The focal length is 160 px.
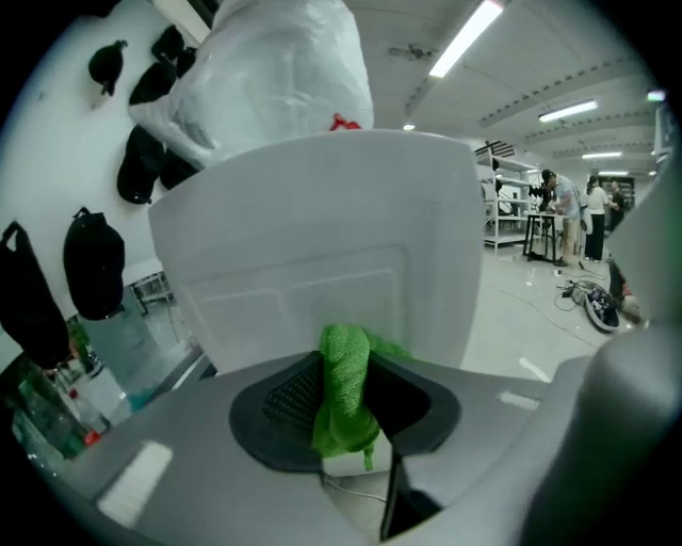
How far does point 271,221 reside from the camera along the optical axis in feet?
0.28

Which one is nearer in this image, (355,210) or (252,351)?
(355,210)

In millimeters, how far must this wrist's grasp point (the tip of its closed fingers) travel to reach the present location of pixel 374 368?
31

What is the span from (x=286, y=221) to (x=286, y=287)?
0.04m

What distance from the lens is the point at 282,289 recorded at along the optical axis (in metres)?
0.10

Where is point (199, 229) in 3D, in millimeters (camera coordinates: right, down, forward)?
(-94, -28, 85)

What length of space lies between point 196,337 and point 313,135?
7.31 inches

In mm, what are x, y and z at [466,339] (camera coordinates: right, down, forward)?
(123, 66, 128)

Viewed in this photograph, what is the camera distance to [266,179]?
79 mm

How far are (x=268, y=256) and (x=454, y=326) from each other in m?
0.16

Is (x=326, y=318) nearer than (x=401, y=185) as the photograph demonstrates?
No

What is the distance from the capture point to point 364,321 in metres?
0.11

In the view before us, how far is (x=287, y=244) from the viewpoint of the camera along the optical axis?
3.62 inches

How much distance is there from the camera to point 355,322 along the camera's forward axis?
0.367ft

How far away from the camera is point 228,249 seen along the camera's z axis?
0.09 m

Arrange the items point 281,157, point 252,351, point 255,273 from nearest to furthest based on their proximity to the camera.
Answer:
point 281,157 → point 255,273 → point 252,351

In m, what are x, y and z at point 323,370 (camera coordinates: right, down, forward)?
(-0.011, 0.060, 0.089)

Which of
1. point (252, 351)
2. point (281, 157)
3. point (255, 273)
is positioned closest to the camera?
point (281, 157)

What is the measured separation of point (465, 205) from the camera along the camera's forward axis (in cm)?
8.9

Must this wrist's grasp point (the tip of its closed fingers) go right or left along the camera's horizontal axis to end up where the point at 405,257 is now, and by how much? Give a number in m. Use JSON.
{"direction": "right", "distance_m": 0.033}

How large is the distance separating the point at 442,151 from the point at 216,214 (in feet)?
0.49

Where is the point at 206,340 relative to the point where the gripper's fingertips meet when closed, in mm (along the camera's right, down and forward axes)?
(-131, 9, 4)

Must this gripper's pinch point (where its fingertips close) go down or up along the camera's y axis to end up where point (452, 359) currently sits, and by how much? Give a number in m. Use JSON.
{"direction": "down", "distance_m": 0.038}

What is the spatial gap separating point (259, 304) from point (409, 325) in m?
0.11

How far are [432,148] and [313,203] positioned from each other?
0.267 feet

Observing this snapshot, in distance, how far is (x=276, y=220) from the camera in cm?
8.7

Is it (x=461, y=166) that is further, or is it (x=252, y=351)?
(x=252, y=351)
